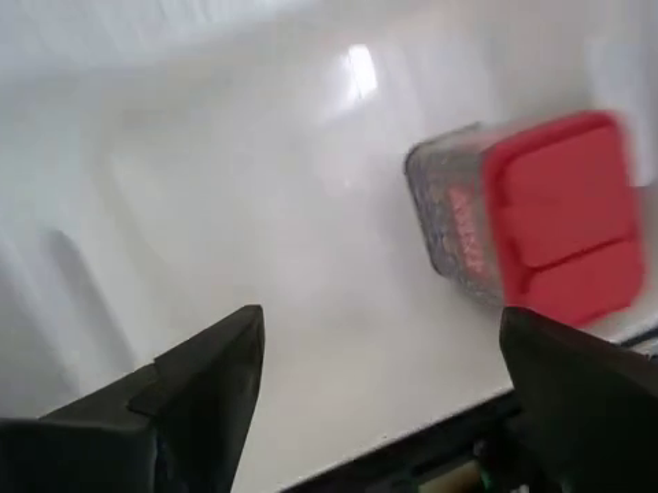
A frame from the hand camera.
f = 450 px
Operator: For alignment with the red-lidded spice box at (x=535, y=221), would you move the gripper left or right?
Robot: right
Operator: How far is it, along the gripper's heading, from the fingertips to the red-lidded spice box at (x=535, y=221) in m?
Robot: 0.030 m
Operator: in my own camera frame should I move up or down so I'm pointing straight at the red-lidded spice box at (x=535, y=221)
Robot: up
